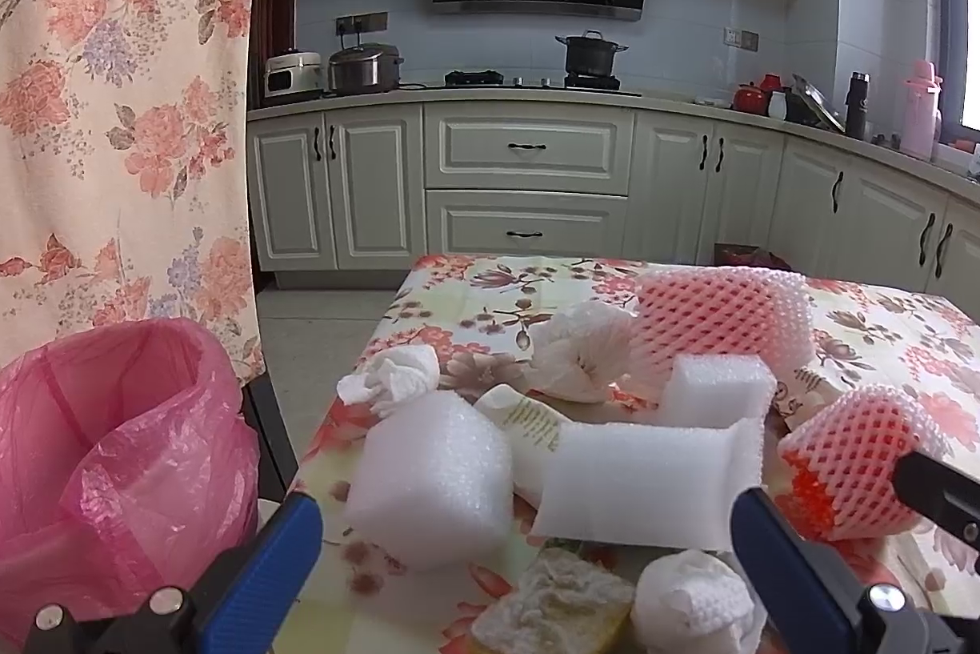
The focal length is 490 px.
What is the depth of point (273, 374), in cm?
143.7
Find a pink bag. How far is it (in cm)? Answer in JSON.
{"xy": [135, 507], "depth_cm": 15.2}
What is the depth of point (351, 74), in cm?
158.8
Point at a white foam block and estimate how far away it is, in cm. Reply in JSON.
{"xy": [429, 496], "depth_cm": 19.2}
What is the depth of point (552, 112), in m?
1.56
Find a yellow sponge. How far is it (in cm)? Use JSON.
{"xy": [544, 637], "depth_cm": 16.9}
